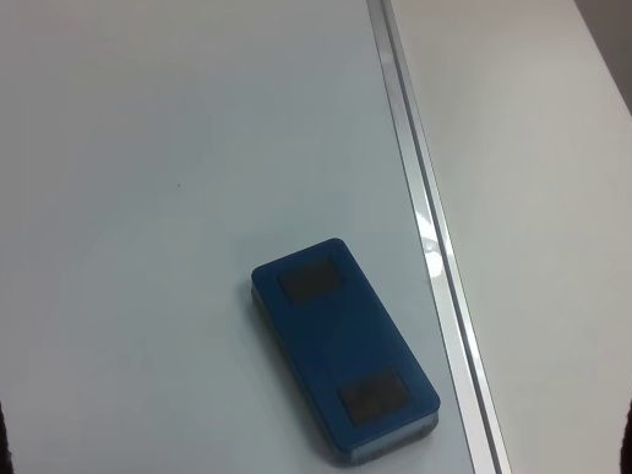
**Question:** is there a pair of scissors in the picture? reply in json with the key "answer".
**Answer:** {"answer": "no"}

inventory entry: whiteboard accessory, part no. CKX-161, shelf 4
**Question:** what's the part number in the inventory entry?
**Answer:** CKX-161

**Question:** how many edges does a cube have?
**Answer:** 12 edges

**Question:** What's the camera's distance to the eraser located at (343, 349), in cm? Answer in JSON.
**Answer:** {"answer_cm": 36.4}

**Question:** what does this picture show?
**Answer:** a blue block with two dark rectangular patches rests on a smooth white surface beside a shiny metal strip.

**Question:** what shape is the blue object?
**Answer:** a rectangle with rounded corners

